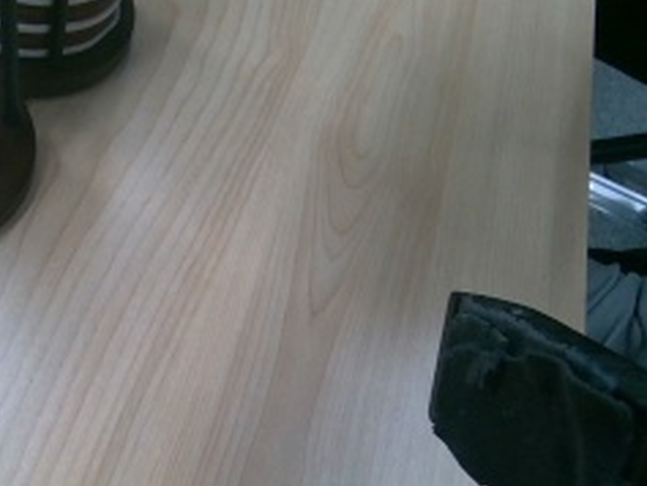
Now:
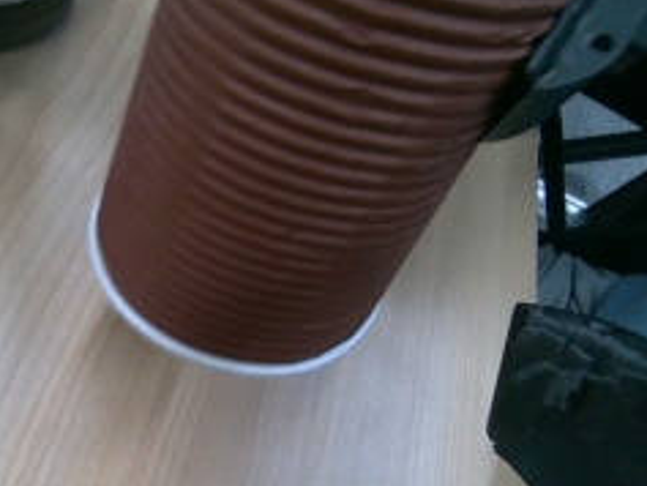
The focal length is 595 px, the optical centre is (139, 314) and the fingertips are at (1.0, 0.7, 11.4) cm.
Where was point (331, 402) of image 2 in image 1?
[378, 426]
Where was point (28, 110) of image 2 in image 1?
[91, 151]
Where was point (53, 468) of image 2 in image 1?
out of view
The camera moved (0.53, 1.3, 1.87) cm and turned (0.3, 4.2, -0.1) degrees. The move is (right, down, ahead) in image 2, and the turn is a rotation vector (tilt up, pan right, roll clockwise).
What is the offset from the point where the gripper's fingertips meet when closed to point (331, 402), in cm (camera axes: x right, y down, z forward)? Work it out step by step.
Match in image 1: (378, 426)
Lens distortion: small
With the camera's turn undone = (378, 426) rotated by (-0.3, -4.2, 0.1) degrees = (329, 427)
Disparity in y = 427 - 402 = 25 px
Pixels from centre = 427 - 314 = 113 px
Depth = (focal length * move down - pixels from centre * move ahead) / disparity = (595 * 1.3 - 113 * 1.87) / 25 = (773.5 - 211.31) / 25 = 562.19 / 25 = 22.5 cm
Right of the camera = (x - centre x) * depth / focal length = (331 - 139) * 22.5 / 595 = 7.3 cm
Down from the camera = (y - centre y) * depth / focal length = (402 - 314) * 22.5 / 595 = 3.3 cm
From the fingertips = (right, down, depth) - fingertips = (7.3, 3.3, 22.5) - (1.0, 0.7, 11.4) = (6.3, 2.6, 11.1) cm
Between the fingers? no
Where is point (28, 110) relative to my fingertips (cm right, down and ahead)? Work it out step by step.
Match in image 1: (91, 151)
Lens distortion: small
With the camera's turn undone = (91, 151) rotated by (-0.3, -4.2, 0.1) degrees = (47, 153)
Disparity in y = 153 - 110 = 43 px
Pixels from centre = 153 - 314 = -161 px
Depth = (focal length * move down - pixels from centre * move ahead) / disparity = (595 * 1.3 - (-161) * 1.87) / 43 = (773.5 - (-301.07)) / 43 = 1074.57 / 43 = 25.0 cm
Right of the camera = (x - centre x) * depth / focal length = (28 - 139) * 25.0 / 595 = -4.7 cm
Down from the camera = (y - centre y) * depth / focal length = (110 - 314) * 25.0 / 595 = -8.6 cm
From the fingertips = (right, down, depth) - fingertips = (-4.7, -8.6, 25.0) - (1.0, 0.7, 11.4) = (-5.7, -9.3, 13.6) cm
Between the fingers? no
